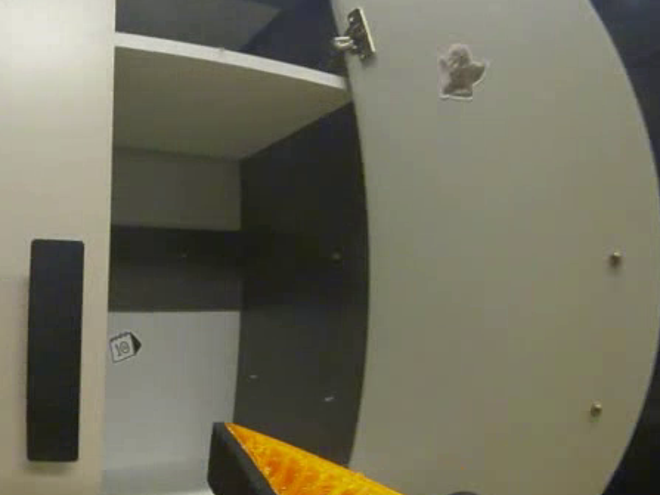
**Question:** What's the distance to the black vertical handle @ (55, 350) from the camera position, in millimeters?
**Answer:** about 202 millimeters

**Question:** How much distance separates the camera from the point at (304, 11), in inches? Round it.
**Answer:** about 17 inches

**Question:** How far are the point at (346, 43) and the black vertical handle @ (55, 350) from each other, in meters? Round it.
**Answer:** about 0.37 meters

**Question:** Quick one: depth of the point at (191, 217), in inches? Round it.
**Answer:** about 21 inches

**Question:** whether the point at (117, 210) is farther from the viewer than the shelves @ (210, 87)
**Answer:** yes

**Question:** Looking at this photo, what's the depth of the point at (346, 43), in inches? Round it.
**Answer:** about 16 inches

